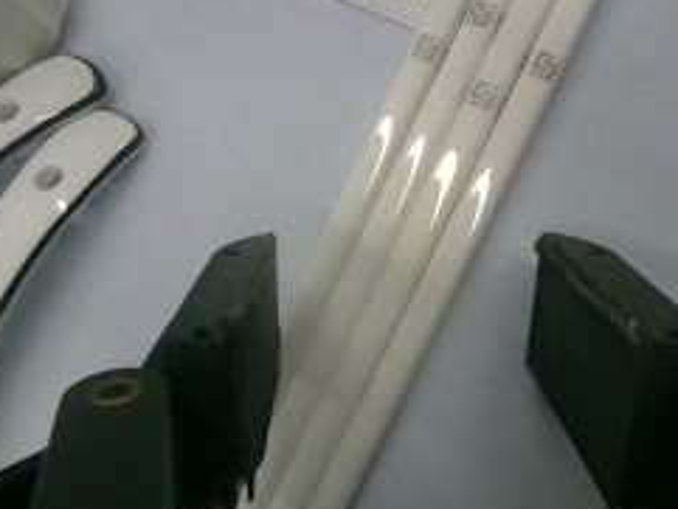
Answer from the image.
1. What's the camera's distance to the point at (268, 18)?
About 13.5 centimetres.
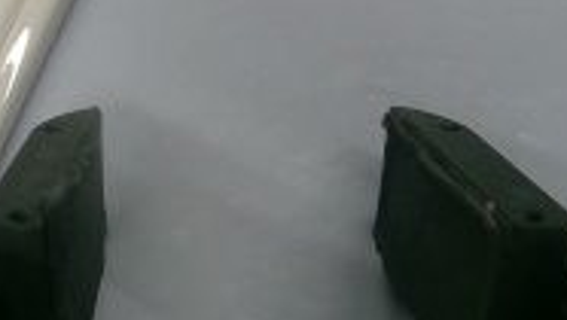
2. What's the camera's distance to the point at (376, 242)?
About 11.2 centimetres.
